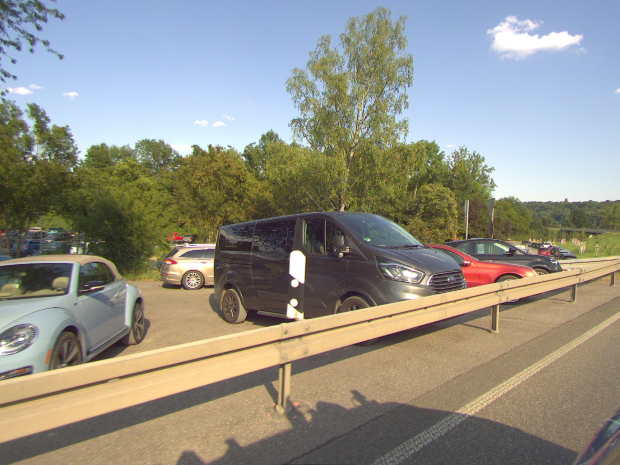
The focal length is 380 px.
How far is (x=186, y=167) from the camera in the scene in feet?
91.3

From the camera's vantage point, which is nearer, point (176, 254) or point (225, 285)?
point (225, 285)

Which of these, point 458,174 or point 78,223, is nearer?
point 78,223

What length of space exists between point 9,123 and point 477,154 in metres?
74.9

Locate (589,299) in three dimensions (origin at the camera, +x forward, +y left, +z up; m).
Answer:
(8.31, -6.05, -1.39)

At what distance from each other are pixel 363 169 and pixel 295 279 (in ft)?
51.6

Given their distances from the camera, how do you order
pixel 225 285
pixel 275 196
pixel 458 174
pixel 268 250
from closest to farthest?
pixel 268 250 → pixel 225 285 → pixel 275 196 → pixel 458 174

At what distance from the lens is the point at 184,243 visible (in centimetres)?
1352

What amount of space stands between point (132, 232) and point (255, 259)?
1199cm

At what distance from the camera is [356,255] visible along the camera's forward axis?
551 cm

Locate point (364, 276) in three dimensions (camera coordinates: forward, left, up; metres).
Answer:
(5.34, -0.76, -0.59)

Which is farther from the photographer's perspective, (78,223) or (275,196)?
(275,196)

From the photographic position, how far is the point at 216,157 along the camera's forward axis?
28.3 metres

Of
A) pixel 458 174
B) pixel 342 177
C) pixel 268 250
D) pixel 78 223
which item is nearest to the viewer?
pixel 268 250

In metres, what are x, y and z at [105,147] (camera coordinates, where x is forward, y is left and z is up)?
(66.99, 35.58, 14.24)

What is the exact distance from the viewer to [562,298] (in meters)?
8.84

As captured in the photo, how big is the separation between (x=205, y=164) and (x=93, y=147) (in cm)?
4986

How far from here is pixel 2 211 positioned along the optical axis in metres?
25.3

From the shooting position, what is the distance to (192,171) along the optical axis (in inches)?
1091

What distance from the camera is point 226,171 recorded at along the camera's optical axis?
89.3 ft

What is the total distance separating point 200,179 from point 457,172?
202 ft

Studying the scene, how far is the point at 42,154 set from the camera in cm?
2452

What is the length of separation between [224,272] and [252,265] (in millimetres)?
1061
